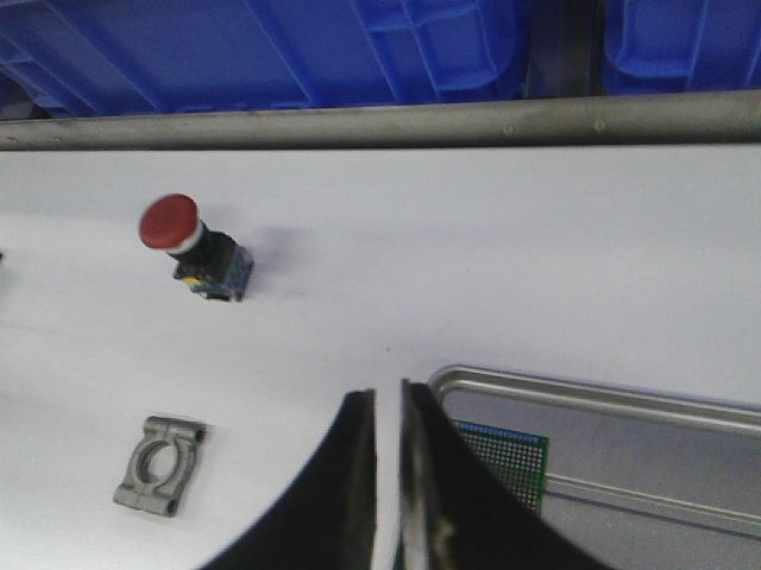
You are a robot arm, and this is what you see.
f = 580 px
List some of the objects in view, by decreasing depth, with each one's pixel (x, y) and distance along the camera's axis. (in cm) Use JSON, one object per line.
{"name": "blue plastic bin", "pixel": [74, 57], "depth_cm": 41.3}
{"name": "gray metal bracket", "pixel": [138, 489], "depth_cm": 32.6}
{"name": "blue plastic bin", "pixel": [652, 45], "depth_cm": 30.2}
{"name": "green circuit board", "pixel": [517, 460], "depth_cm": 28.6}
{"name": "gray tray", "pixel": [639, 481], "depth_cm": 26.7}

